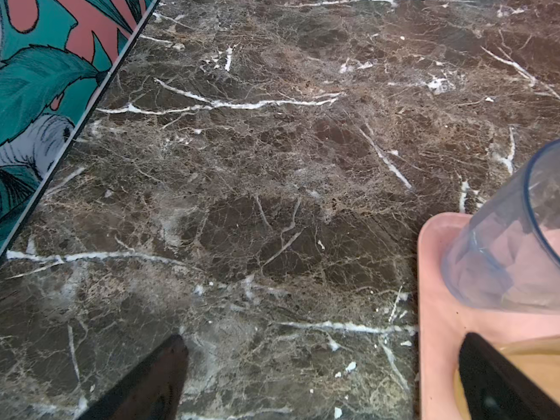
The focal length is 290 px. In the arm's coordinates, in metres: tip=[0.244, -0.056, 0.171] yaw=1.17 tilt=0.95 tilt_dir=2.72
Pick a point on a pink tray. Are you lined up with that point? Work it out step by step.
Pink tray: at (447, 320)
Spot straight below the gripper: (310, 348)
Error right in the picture: about 0.115 m
Error up in the picture: about 0.020 m
Picture right, in the arm's axes = (cos(yaw), sin(yaw)) = (cos(1.17), sin(1.17)) = (0.390, 0.921)
Picture up, in the arm's axes = (-sin(yaw), cos(yaw)) = (-0.921, 0.390)
Move = error right * picture right + error up * picture up = 0.115 * (0.390, 0.921) + 0.020 * (-0.921, 0.390) = (0.026, 0.114) m
New position = tip + move = (0.244, -0.056) + (0.026, 0.114) = (0.270, 0.058) m
Length of the move = sqrt(0.026^2 + 0.114^2) = 0.117 m
Lined up (within 0.02 m)? 0.117 >= 0.02, so no
